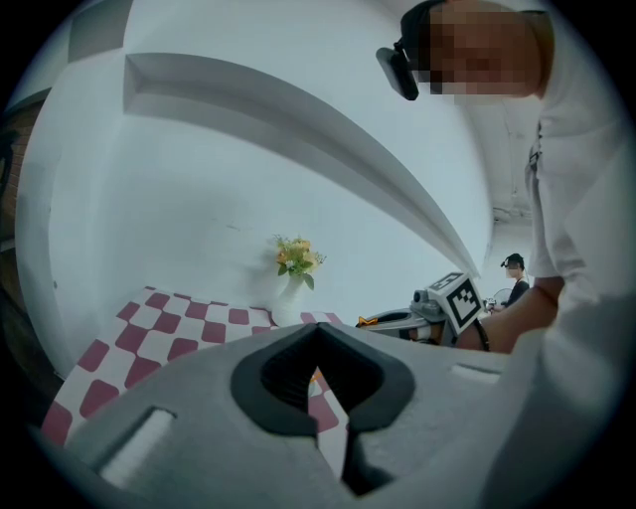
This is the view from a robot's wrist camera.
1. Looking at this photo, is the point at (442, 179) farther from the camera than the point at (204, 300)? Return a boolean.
True
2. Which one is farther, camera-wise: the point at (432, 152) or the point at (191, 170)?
The point at (432, 152).
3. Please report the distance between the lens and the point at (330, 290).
27.1 inches.
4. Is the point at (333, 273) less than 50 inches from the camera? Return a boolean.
True
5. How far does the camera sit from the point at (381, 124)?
16.8 inches.
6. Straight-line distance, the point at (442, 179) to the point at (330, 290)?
36.0 inches.
